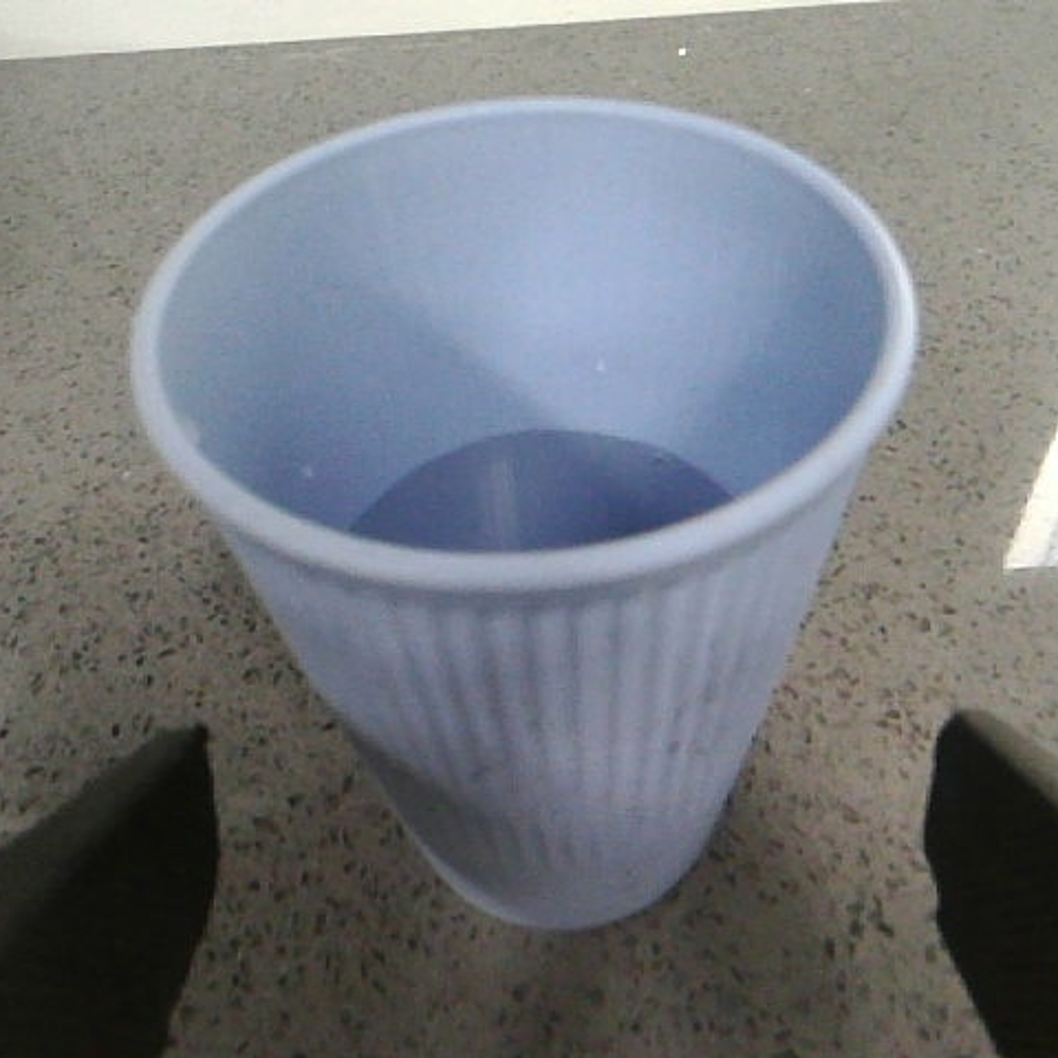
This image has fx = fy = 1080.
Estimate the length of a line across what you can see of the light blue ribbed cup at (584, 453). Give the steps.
Real size ≈ 7.9 cm
Edges: (291, 647), (894, 249)
Size in pixels = √((894 - 291)² + (647 - 249)²) = 723 px
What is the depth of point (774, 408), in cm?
14.3
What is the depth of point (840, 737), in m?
0.199
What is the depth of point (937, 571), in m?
0.226
